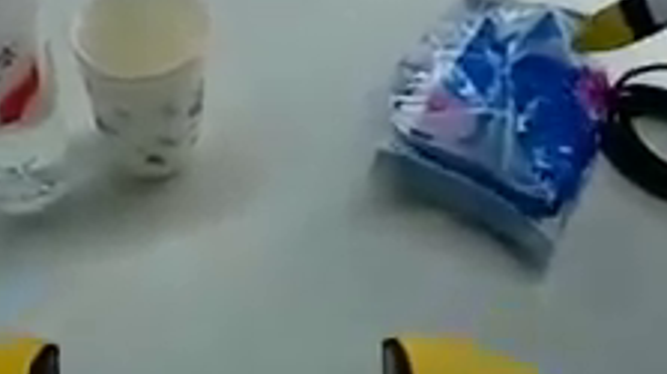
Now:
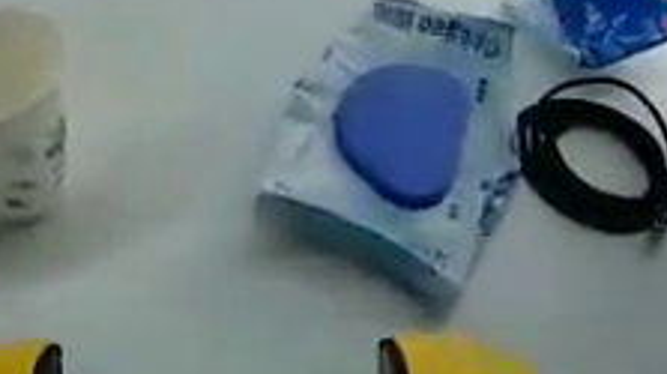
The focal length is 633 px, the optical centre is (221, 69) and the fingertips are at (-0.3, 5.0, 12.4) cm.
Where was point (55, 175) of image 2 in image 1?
[191, 134]
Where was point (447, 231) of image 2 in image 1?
[540, 194]
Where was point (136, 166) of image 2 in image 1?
[257, 132]
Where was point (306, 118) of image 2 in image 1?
[411, 93]
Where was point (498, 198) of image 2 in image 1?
[581, 169]
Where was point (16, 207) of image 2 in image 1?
[155, 164]
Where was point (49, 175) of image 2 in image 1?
[187, 134]
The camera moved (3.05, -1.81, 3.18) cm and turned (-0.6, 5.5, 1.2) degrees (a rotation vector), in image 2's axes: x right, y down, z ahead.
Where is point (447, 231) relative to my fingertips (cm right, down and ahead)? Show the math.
In image 1: (540, 194)
Lens distortion: large, but it mostly cancels out here
With the camera's turn undone = (540, 194) rotated by (0.6, -5.5, -1.2) degrees = (469, 176)
Shift in y = 176 − 231 = -55 px
Pixels from centre = 176 − 69 = 107 px
Depth = (focal length × move down − pixels from centre × move ahead) ÷ shift = (633 × (-1.81) − 107 × 3.18) ÷ (-55) = (-1145.73 − 340.26) ÷ (-55) = -1485.99 ÷ (-55) = 27.0 cm
Right of the camera ≈ 10.4 cm
Down from the camera ≈ 7.5 cm
From the fingertips = (right, down, depth) − fingertips = (10.4, 7.5, 27.0) − (-0.3, 5.0, 12.4) = (10.7, 2.5, 14.6) cm
Between the fingers? no
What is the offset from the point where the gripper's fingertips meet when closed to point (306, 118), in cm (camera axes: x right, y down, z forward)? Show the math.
In image 1: (411, 93)
Lens distortion: too large to triangulate
Estimated depth ≈ 33.0 cm
Right of the camera = (x − centre x) × depth ÷ focal length = (306 − 221) × 33.0 ÷ 633 = 4.4 cm
Down from the camera = (y − centre y) × depth ÷ focal length = (118 − 69) × 33.0 ÷ 633 = 2.6 cm
From the fingertips = (right, down, depth) − fingertips = (4.4, 2.6, 33.0) − (-0.3, 5.0, 12.4) = (4.7, -2.4, 20.6) cm
Between the fingers? no
